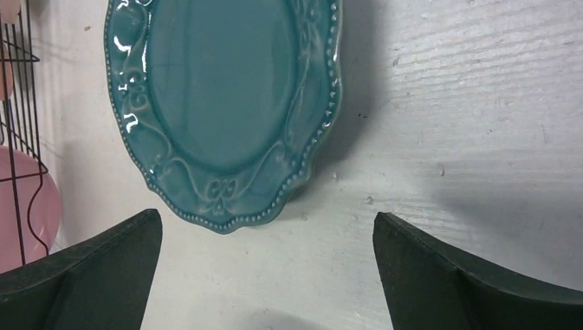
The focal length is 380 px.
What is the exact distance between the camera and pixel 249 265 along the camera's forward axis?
0.822 feet

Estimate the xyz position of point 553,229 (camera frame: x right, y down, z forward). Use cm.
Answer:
(9.7, 2.4, 14.2)

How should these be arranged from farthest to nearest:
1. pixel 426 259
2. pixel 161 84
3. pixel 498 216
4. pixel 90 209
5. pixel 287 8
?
1. pixel 90 209
2. pixel 161 84
3. pixel 287 8
4. pixel 498 216
5. pixel 426 259

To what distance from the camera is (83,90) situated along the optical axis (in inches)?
14.13

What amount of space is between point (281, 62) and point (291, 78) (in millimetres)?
11

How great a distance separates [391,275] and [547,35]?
99 mm

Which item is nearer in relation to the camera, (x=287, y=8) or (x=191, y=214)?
(x=287, y=8)

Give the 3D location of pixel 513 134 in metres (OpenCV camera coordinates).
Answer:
(0.083, -0.011, 0.145)

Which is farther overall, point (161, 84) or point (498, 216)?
point (161, 84)

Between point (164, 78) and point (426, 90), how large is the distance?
17.8 centimetres

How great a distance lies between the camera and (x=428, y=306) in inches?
3.89

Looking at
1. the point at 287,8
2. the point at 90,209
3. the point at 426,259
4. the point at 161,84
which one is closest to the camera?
the point at 426,259

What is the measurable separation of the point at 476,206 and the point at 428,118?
0.136ft

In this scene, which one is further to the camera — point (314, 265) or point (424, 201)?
point (314, 265)

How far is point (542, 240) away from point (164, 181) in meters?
0.217

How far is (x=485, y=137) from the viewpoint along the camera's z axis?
0.495ft

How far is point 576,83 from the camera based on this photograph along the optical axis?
0.430 ft

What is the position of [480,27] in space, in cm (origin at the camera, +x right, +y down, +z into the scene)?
(7.1, -5.2, 14.5)

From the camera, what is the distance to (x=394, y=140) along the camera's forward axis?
17.4 centimetres

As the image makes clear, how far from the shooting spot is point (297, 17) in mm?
179

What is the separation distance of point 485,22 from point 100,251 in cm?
15.2

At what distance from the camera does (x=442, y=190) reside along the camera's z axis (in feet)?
0.540

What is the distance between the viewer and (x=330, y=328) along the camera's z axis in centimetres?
21.6
